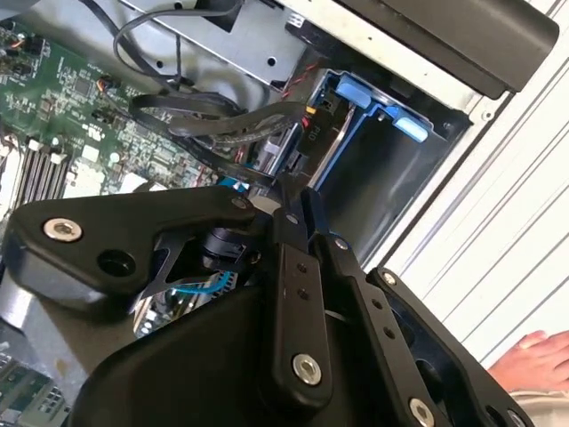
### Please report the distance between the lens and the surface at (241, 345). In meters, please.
0.073 m

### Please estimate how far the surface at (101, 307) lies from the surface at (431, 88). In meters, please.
0.145 m

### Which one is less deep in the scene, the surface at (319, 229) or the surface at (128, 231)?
the surface at (128, 231)

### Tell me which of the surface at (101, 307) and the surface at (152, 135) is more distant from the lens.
the surface at (152, 135)

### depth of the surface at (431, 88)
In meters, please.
0.148 m

